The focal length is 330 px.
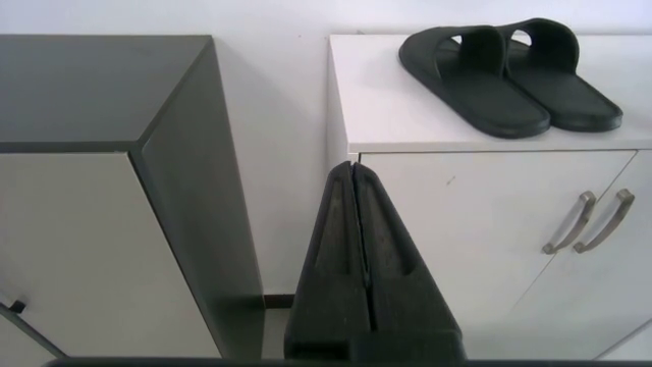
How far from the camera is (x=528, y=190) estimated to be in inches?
11.69

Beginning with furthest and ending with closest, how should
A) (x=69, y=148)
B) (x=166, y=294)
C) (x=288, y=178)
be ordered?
(x=288, y=178)
(x=166, y=294)
(x=69, y=148)

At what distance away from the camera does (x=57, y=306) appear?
0.406 m

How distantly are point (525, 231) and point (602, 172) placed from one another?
3.44 inches

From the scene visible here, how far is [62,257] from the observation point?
1.123ft

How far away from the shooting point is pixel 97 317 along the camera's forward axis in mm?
429

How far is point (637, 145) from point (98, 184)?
0.445 metres

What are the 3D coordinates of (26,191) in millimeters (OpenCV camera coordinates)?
(-256, 2, 282)

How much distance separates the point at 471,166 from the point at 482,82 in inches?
3.39

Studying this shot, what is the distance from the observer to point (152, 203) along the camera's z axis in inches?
11.81

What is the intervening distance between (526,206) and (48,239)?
0.462 metres

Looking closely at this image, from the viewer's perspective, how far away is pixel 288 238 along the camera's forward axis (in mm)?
778

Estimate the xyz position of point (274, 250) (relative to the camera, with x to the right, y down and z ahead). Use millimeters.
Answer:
(-123, 150, 808)

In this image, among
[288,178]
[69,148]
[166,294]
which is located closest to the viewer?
[69,148]

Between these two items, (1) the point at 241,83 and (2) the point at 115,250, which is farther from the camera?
(1) the point at 241,83

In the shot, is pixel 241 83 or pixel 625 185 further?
pixel 241 83

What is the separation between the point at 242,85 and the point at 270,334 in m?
0.637

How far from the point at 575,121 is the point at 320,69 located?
344 millimetres

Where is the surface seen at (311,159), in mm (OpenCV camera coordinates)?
(-26, -53, 619)

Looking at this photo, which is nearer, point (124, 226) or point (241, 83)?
point (124, 226)

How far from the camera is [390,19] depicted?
46.1 cm

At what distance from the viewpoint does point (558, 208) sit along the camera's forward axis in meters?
0.315

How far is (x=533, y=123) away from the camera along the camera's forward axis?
0.253 meters
